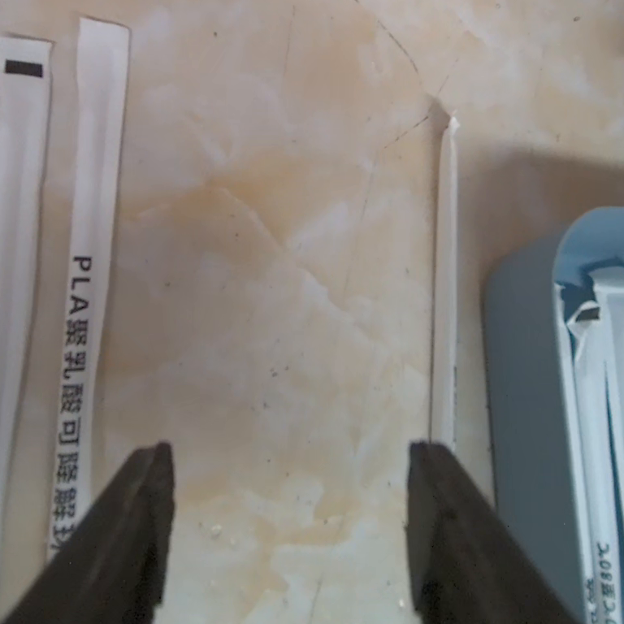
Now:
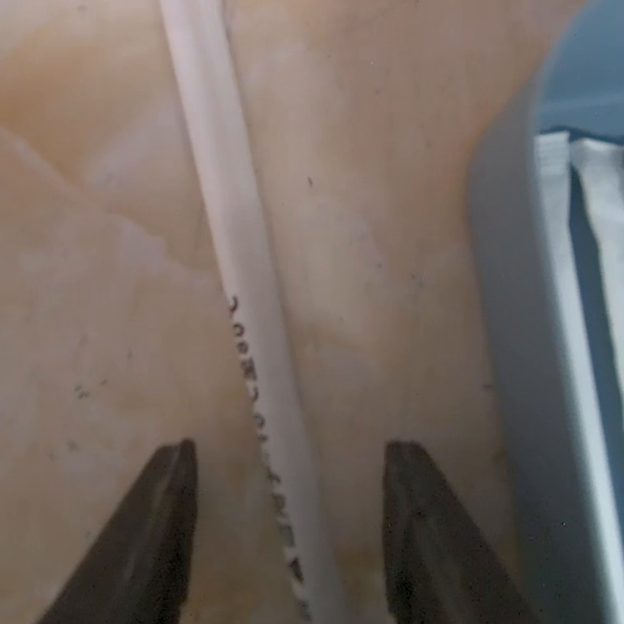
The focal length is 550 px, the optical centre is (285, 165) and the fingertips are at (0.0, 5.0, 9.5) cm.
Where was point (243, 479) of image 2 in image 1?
[357, 439]
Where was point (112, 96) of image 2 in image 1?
[306, 197]
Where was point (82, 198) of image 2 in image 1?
[284, 255]
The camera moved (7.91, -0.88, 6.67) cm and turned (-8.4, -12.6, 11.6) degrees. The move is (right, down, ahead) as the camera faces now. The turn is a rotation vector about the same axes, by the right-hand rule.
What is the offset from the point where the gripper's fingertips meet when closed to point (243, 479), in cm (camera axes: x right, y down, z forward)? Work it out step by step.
Same point in image 1: (357, 439)
Lens distortion: small
Corrected for the turn = (357, 439) rotated by (8.4, 12.6, -11.6) degrees = (524, 327)
Shift in x = 524 − 243 = 281 px
Pixels from centre = 524 − 285 = 239 px
Depth = (focal length × move right − pixels from centre × move ahead) ÷ shift = (550 × 7.91 − 239 × 6.67) ÷ 281 = (4350.5 − 1594.13) ÷ 281 = 2756.37 ÷ 281 = 9.8 cm
Right of the camera ≈ -0.8 cm
Down from the camera ≈ 5.3 cm
Offset = (right, down, depth) − fingertips = (-0.8, 5.3, 9.8) − (0.0, 5.0, 9.5) = (-0.8, 0.3, 0.3) cm
Would the fingertips close on that exact spot? yes
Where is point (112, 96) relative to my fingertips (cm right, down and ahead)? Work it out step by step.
Same point in image 1: (306, 197)
Lens distortion: small
Corrected for the turn = (306, 197) rotated by (8.4, 12.6, -11.6) degrees = (428, 98)
Shift in x = 428 − 112 = 316 px
Pixels from centre = 428 − 285 = 143 px
Depth = (focal length × move right − pixels from centre × move ahead) ÷ shift = (550 × 7.91 − 143 × 6.67) ÷ 316 = (4350.5 − 953.81) ÷ 316 = 3396.69 ÷ 316 = 10.7 cm
Right of the camera = (x − centre x) × depth ÷ focal length = (112 − 285) × 10.7 ÷ 550 = -3.4 cm
Down from the camera = (y − centre y) × depth ÷ focal length = (96 − 165) × 10.7 ÷ 550 = -1.3 cm
Offset = (right, down, depth) − fingertips = (-3.4, -1.3, 10.7) − (0.0, 5.0, 9.5) = (-3.4, -6.3, 1.2) cm
Would the fingertips close on that exact spot? no
